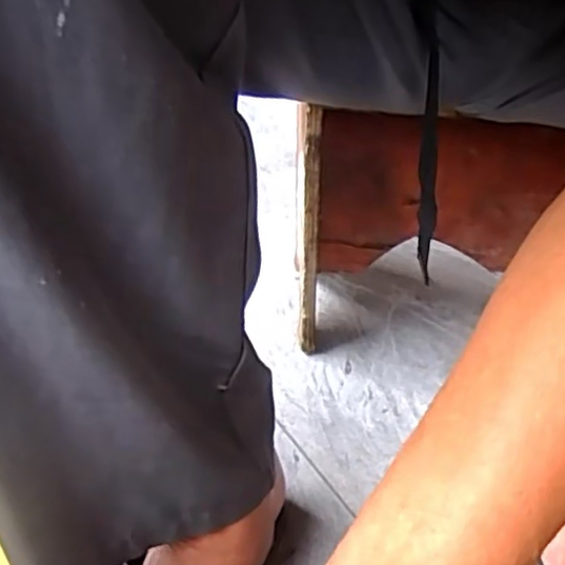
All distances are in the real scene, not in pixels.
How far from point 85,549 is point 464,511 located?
20.5 centimetres

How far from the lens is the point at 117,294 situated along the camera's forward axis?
286mm

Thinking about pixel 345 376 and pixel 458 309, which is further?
pixel 458 309

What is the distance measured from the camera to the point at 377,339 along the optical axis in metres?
0.68

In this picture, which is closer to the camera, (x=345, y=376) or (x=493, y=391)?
(x=493, y=391)

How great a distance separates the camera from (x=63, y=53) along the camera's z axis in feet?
0.73

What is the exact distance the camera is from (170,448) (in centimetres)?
32.5

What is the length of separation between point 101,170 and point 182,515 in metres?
0.20

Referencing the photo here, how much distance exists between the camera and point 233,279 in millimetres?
305

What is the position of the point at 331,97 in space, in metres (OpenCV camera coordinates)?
(0.032, -0.110, 0.425)

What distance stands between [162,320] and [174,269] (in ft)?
0.10

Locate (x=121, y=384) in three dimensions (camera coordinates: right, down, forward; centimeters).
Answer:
(-6.5, 4.3, 29.1)

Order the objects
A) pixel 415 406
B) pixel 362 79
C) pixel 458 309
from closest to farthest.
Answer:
pixel 362 79
pixel 415 406
pixel 458 309

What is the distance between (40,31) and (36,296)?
0.09m

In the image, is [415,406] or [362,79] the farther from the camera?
[415,406]

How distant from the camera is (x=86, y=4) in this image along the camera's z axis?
0.21 metres

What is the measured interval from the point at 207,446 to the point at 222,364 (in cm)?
4.3

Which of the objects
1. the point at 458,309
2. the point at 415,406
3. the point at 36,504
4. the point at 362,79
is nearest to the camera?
the point at 36,504

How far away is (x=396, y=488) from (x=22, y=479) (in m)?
0.16

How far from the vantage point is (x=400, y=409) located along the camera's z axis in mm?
596

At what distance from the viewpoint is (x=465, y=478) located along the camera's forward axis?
226mm

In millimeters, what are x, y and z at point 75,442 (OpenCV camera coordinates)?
(-91, 72, 315)

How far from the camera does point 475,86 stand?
0.44 meters
